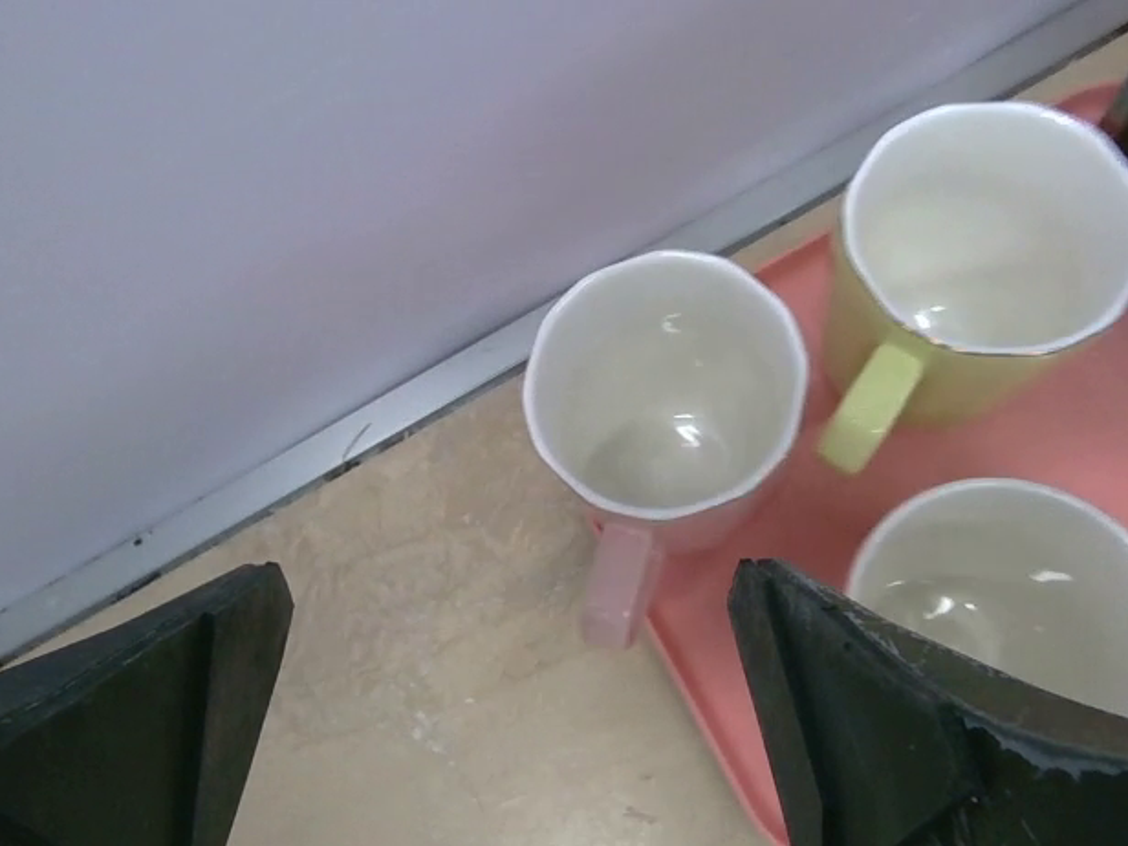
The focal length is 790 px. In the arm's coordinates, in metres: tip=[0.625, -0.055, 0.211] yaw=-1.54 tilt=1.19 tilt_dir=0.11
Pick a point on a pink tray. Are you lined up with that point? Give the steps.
Pink tray: pixel (1083, 434)
Where the gripper would land if lowered straight down: (589, 635)
Offset right in the picture ≈ 0.184 m
Offset up in the picture ≈ 0.082 m
Picture right, in the arm's axes = (cos(yaw), sin(yaw)) = (cos(-1.54), sin(-1.54)) = (0.031, -1.000)
Picture up, in the arm's axes = (-sin(yaw), cos(yaw)) = (1.000, 0.031)
Move = offset right × picture right + offset up × picture up = 0.184 × (0.031, -1.000) + 0.082 × (1.000, 0.031) = (0.088, -0.181) m
Target = tip + move = (0.625, -0.055) + (0.088, -0.181) = (0.713, -0.236) m
Distance to move = √(0.088² + (-0.181)²) = 0.201 m
Lined up (within 0.02 m)? 0.201 ≥ 0.02, so no
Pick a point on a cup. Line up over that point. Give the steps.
Cup: pixel (997, 220)
Where the gripper would land if lowered straight down: (589, 635)
Offset right in the picture ≈ 0.139 m
Offset up in the picture ≈ 0.135 m
Picture right, in the arm's axes = (cos(yaw), sin(yaw)) = (cos(-1.54), sin(-1.54)) = (0.031, -1.000)
Picture up, in the arm's axes = (-sin(yaw), cos(yaw)) = (1.000, 0.031)
Move = offset right × picture right + offset up × picture up = 0.139 × (0.031, -1.000) + 0.135 × (1.000, 0.031) = (0.139, -0.135) m
Target = tip + move = (0.625, -0.055) + (0.139, -0.135) = (0.764, -0.190) m
Distance to move = √(0.139² + (-0.135)²) = 0.194 m
Lined up before the move (within 0.02 m)? 0.194 ≥ 0.02, so no
